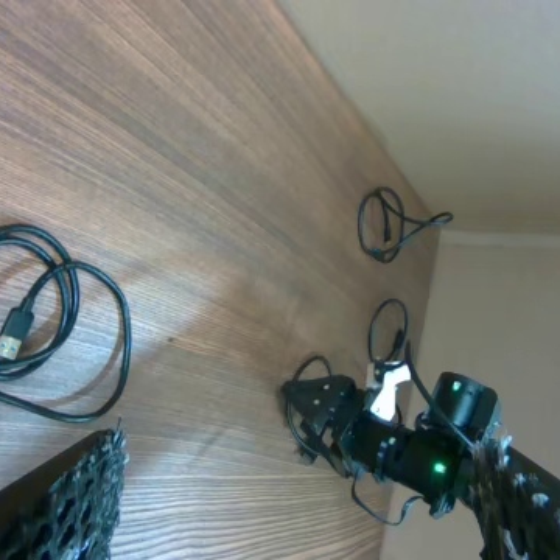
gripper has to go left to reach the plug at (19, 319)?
yep
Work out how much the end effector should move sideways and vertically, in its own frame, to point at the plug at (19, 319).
The in-plane displacement from the gripper axis to the plug at (19, 319) amounts to 18.4 cm to the left and 9.2 cm down.
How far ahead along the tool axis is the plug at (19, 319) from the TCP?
Along where the gripper points, the separation between its tips and the plug at (19, 319) is 20.8 cm.
